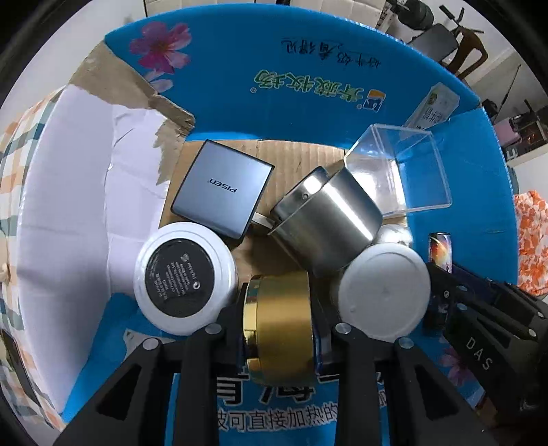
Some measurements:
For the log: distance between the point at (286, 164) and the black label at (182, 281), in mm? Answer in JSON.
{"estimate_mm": 127}
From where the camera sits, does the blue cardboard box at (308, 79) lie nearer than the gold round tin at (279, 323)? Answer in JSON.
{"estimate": false}
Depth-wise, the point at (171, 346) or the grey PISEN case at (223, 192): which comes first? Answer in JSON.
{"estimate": "point at (171, 346)"}
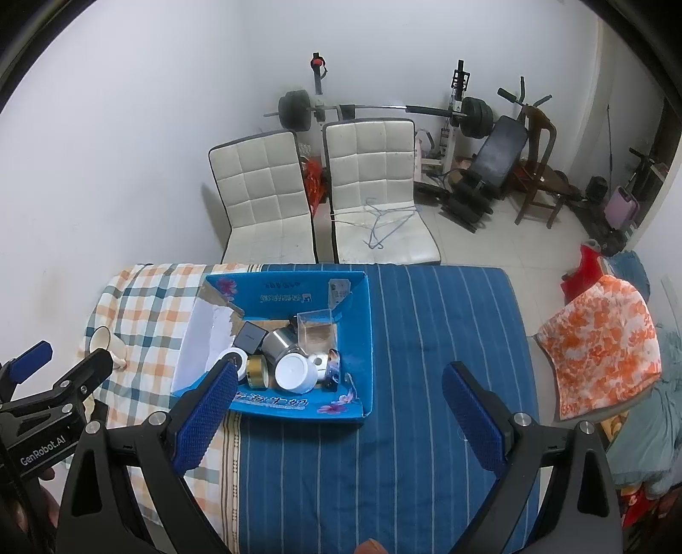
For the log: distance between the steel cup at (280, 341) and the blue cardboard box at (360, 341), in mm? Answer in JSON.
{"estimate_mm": 147}
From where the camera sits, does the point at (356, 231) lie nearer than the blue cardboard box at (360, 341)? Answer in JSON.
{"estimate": false}
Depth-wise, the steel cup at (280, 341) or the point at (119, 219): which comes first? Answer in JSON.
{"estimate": "steel cup at (280, 341)"}
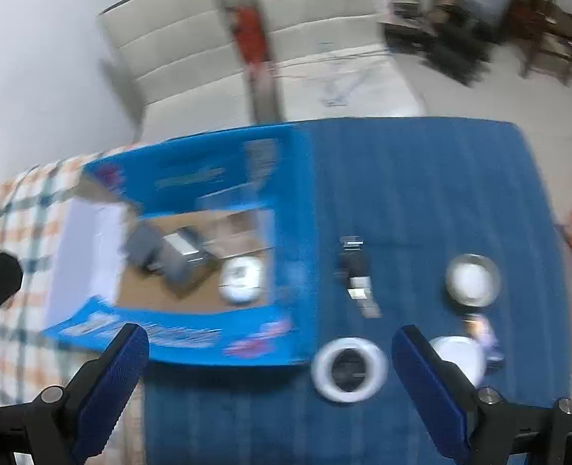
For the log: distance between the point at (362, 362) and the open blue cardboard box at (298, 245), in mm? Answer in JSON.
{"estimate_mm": 154}
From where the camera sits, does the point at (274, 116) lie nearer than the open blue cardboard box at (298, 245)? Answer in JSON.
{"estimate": false}
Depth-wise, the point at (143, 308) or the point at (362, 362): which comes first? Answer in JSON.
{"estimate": "point at (362, 362)"}
